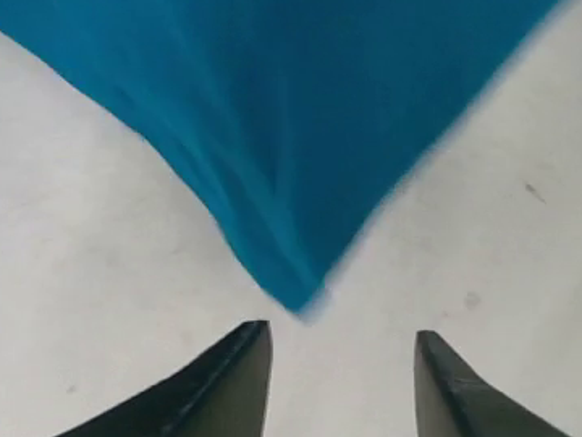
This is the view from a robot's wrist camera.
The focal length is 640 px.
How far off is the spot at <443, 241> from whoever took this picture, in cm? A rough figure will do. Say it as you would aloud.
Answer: Twenty-five centimetres
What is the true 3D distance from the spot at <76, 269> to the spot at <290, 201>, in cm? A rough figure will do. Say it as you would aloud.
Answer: Nine centimetres
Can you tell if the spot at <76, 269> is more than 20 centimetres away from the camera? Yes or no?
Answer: Yes
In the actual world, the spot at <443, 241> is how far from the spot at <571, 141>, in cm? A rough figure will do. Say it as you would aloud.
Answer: Six centimetres
